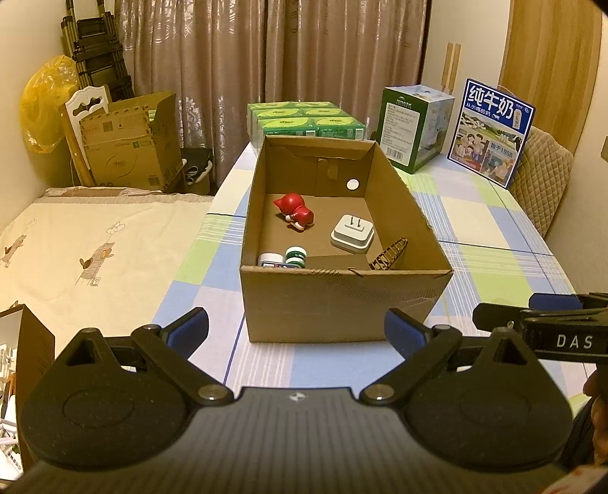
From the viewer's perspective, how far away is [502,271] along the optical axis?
442mm

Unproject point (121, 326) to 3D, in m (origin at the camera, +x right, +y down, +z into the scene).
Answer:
(-0.448, 0.217, 0.604)

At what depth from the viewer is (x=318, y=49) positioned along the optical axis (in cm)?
134.5

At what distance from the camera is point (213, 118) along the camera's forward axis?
1.658 metres

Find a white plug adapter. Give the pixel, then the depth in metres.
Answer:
(352, 234), 0.451 metres

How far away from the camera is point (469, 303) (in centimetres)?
38.6

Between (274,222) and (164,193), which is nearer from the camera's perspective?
(274,222)

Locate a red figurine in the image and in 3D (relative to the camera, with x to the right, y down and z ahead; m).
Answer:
(295, 213), at (-0.003, -0.048, 0.485)

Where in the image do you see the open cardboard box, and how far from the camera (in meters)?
[342,304], 0.277 meters

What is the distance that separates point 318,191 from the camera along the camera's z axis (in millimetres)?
568

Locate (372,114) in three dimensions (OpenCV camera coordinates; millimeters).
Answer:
(445, -741, 1507)

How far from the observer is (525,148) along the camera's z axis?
27.33 inches

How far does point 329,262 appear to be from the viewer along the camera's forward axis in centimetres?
39.8

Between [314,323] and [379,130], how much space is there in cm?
58.6

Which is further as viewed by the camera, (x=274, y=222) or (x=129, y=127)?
(x=129, y=127)

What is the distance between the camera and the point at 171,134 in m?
1.159

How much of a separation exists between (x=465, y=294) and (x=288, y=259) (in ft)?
0.969

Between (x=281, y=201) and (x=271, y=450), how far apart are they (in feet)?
1.528

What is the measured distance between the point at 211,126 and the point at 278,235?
152.8 centimetres
